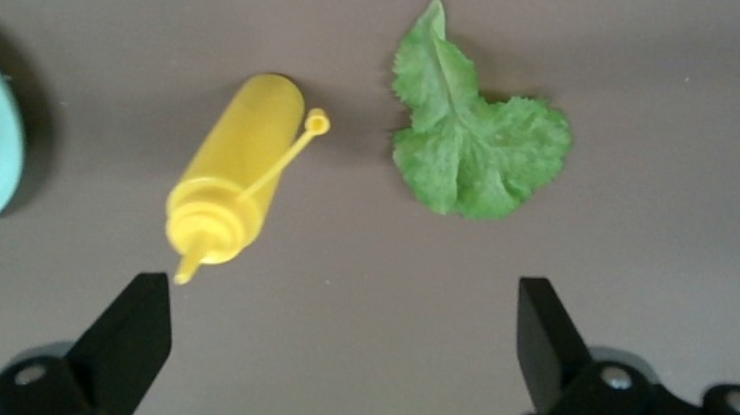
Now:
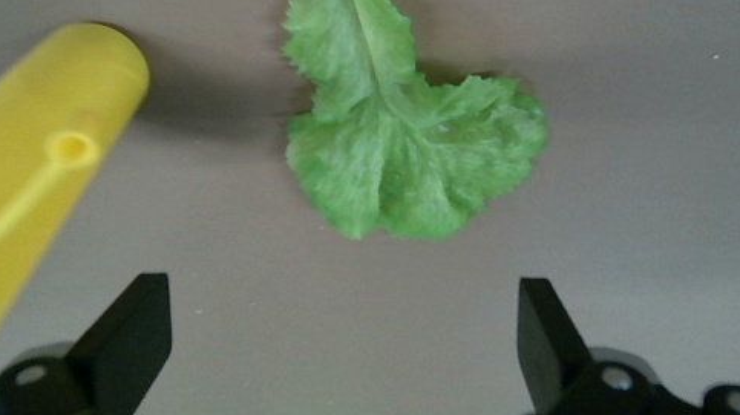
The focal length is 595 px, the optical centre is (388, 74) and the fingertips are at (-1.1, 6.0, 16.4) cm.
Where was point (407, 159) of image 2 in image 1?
[474, 159]
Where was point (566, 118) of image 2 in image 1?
[585, 126]
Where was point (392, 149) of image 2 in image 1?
[464, 151]
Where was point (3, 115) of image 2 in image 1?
[244, 124]
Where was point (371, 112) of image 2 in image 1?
[449, 126]
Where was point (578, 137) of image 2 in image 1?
[595, 140]
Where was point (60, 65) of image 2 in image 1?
[262, 97]
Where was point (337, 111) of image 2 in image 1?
[427, 125]
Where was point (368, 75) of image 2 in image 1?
[447, 101]
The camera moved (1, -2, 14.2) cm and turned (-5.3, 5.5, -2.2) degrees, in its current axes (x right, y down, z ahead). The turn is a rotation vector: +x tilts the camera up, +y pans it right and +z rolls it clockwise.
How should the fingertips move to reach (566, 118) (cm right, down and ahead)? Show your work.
In image 1: (585, 126)
Lens distortion: small
Corrected for the turn = (585, 126) rotated by (5.3, -5.5, 2.2) degrees = (522, 76)
Parallax in x = 522 − 566 = -44 px
Pixels from centre = 522 − 388 = 134 px
Depth = (focal length × move right − pixels from centre × move ahead) / parallax = (595 × 1 − 134 × 14.2) / (-44) = (595 − 1902.8) / (-44) = -1307.8 / (-44) = 29.7 cm
Right of the camera = (x − centre x) × depth / focal length = (566 − 388) × 29.7 / 595 = 8.9 cm
Down from the camera = (y − centre y) × depth / focal length = (118 − 74) × 29.7 / 595 = 2.2 cm
From the fingertips = (right, down, depth) − fingertips = (8.9, 2.2, 29.7) − (-1.1, 6.0, 16.4) = (10.0, -3.8, 13.3) cm
Between the fingers? no
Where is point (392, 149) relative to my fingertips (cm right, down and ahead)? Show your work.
In image 1: (464, 151)
Lens distortion: small
Corrected for the turn = (464, 151) rotated by (5.3, -5.5, 2.2) degrees = (404, 97)
Parallax in y = 97 − 149 = -52 px
Pixels from centre = 97 − 74 = 23 px
Depth = (focal length × move down − pixels from centre × move ahead) / parallax = (595 × (-2) − 23 × 14.2) / (-52) = (-1190 − 326.6) / (-52) = -1516.6 / (-52) = 29.2 cm
Right of the camera = (x − centre x) × depth / focal length = (392 − 388) × 29.2 / 595 = 0.2 cm
Down from the camera = (y − centre y) × depth / focal length = (149 − 74) × 29.2 / 595 = 3.7 cm
From the fingertips = (right, down, depth) − fingertips = (0.2, 3.7, 29.2) − (-1.1, 6.0, 16.4) = (1.3, -2.3, 12.8) cm
Between the fingers? no
